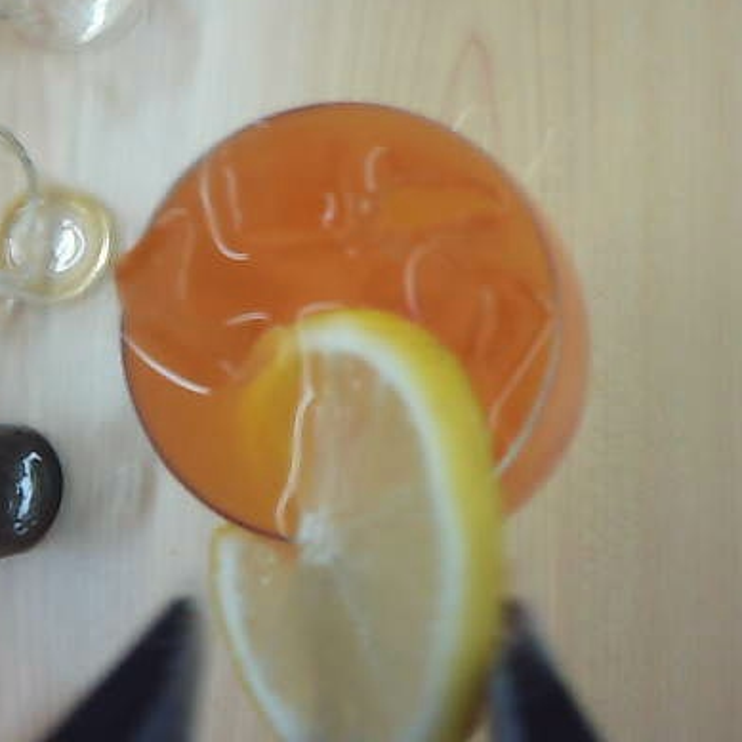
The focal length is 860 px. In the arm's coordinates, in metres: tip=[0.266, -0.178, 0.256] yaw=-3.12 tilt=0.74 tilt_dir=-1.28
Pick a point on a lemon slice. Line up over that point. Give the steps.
Lemon slice: pixel (361, 554)
Spot straight below the gripper: (389, 607)
Offset right in the picture: about -0.004 m
Offset up in the picture: about 0.006 m
Picture right, in the arm's axes = (cos(yaw), sin(yaw)) = (cos(-3.12), sin(-3.12)) = (-1.000, -0.022)
Picture up, in the arm's axes = (-sin(yaw), cos(yaw)) = (0.022, -1.000)
Move = offset right * picture right + offset up * picture up = -0.004 * (-1.000, -0.022) + 0.006 * (0.022, -1.000) = (0.004, -0.006) m
New position = tip + move = (0.266, -0.178) + (0.004, -0.006) = (0.270, -0.184) m
Distance to move = sqrt(0.004^2 + (-0.006)^2) = 0.007 m
Lined up already (within 0.02 m)? 0.007 < 0.02, so yes
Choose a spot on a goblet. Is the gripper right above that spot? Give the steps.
Goblet: pixel (353, 266)
Spot straight below the gripper: (389, 607)
Offset right in the picture: about -0.005 m
Offset up in the picture: about 0.045 m
Picture right, in the arm's axes = (cos(yaw), sin(yaw)) = (cos(-3.12), sin(-3.12)) = (-1.000, -0.022)
Picture up, in the arm's axes = (-sin(yaw), cos(yaw)) = (0.022, -1.000)
Move = offset right * picture right + offset up * picture up = -0.005 * (-1.000, -0.022) + 0.045 * (0.022, -1.000) = (0.006, -0.045) m
New position = tip + move = (0.266, -0.178) + (0.006, -0.045) = (0.272, -0.223) m
Distance to move = sqrt(0.006^2 + (-0.045)^2) = 0.045 m
Lined up (within 0.02 m)? 0.045 >= 0.02, so no
